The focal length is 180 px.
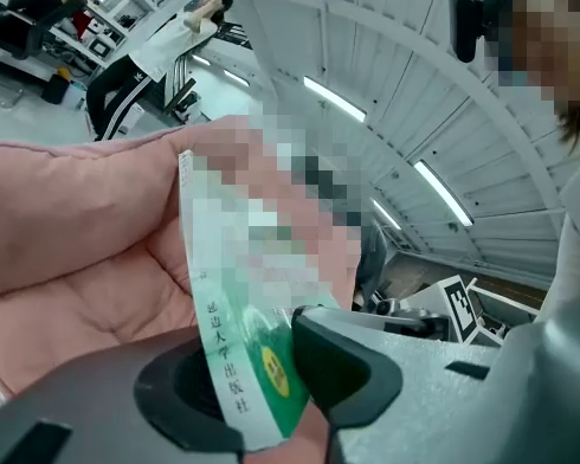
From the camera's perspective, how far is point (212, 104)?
4466 millimetres

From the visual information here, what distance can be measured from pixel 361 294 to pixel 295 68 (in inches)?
159.29

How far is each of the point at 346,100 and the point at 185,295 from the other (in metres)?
3.075

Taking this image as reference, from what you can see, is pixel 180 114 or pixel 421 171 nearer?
pixel 421 171

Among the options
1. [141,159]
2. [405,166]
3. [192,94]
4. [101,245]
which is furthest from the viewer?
[192,94]

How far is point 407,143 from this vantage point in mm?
2579

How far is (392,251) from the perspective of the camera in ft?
19.550

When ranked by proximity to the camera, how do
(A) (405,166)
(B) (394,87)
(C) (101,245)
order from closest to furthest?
(C) (101,245) → (B) (394,87) → (A) (405,166)

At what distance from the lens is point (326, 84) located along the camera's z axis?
9.089 feet

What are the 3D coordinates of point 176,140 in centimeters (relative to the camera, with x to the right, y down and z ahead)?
(-24.4, -20.6, 32.1)

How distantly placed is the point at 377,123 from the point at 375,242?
2.827m

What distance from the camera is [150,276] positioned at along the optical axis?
29.1cm

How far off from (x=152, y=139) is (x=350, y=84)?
329.3 centimetres

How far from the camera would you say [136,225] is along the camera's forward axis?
25.0 centimetres

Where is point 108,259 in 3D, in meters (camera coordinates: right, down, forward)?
(-0.314, 0.051, 0.217)

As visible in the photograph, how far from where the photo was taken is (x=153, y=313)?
269 mm

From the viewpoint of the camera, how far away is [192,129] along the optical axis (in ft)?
1.188

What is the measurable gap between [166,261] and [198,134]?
12.48 inches

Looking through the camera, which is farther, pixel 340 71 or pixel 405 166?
pixel 405 166

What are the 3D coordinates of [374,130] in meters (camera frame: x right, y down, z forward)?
(1.615, -1.859, 2.983)

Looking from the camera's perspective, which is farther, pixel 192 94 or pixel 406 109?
pixel 192 94

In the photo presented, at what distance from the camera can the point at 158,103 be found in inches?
132.20

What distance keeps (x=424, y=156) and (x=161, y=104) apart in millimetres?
6142
